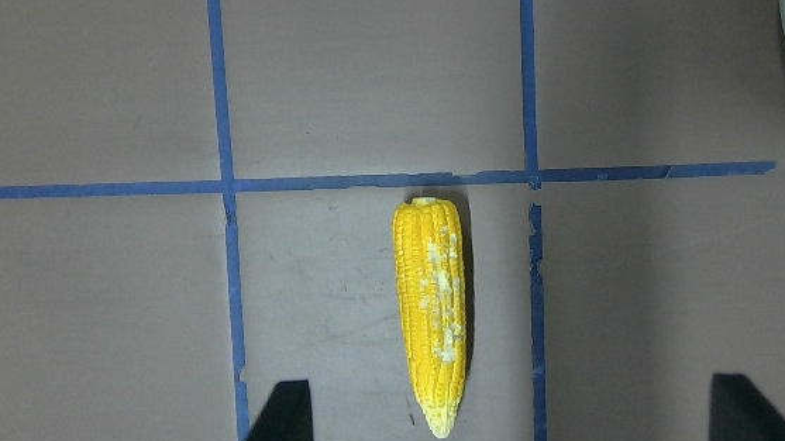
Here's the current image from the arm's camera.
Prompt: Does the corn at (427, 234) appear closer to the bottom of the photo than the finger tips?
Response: no

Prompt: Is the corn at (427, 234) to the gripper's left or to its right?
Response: left

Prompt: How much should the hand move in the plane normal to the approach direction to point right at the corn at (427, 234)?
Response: 34 millimeters to the left; 32 millimeters down

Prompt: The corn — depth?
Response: 470 millimeters

